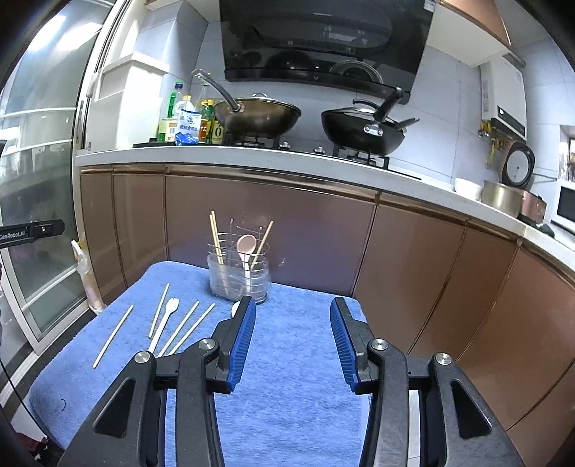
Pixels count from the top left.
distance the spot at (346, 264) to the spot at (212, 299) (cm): 34.1
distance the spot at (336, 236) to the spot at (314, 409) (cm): 38.3
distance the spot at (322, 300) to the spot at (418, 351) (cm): 47.7
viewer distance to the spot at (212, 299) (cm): 48.2
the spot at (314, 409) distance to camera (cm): 26.8
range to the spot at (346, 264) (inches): 21.8
